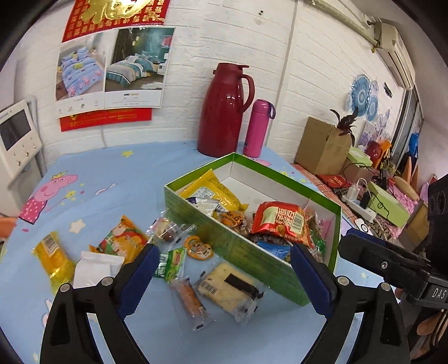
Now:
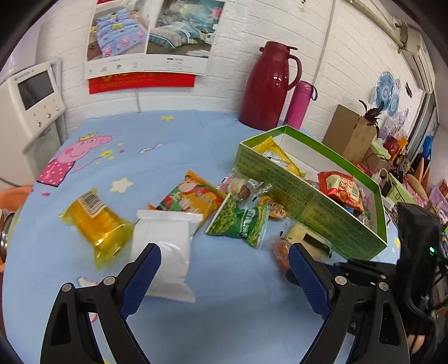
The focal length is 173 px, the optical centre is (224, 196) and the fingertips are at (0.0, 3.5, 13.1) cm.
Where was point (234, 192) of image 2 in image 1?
[157, 235]
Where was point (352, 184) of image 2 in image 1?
[295, 215]
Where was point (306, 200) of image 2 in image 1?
[226, 241]
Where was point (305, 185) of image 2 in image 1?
[222, 228]
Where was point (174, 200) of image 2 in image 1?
[108, 243]
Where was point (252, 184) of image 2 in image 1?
[171, 227]
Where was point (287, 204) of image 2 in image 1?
[214, 243]
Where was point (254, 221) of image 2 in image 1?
[168, 264]
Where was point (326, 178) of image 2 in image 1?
[263, 211]
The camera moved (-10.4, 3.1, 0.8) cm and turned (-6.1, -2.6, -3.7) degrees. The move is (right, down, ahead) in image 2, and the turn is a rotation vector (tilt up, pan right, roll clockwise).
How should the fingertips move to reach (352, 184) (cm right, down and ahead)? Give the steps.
Same point in image 1: (295, 215)
Lens distortion: too large to triangulate
Depth ≈ 24.1 cm
Right of the camera ≈ 22.4 cm
Down from the camera ≈ -2.1 cm
From the fingertips = (right, down, depth) − fingertips = (22.4, -2.1, 24.1) − (0.0, 3.5, 13.1) = (22.4, -5.6, 11.0) cm
Would the fingertips close on that exact spot? no
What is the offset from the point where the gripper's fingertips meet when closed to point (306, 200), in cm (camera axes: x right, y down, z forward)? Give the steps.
Same point in image 1: (226, 241)
Lens distortion: too large to triangulate
Depth ≈ 22.2 cm
Right of the camera ≈ 11.4 cm
Down from the camera ≈ 0.4 cm
From the fingertips = (right, down, depth) − fingertips = (11.4, 0.4, 22.2) − (0.0, 3.5, 13.1) = (11.4, -3.1, 9.1) cm
Would the fingertips close on that exact spot? no
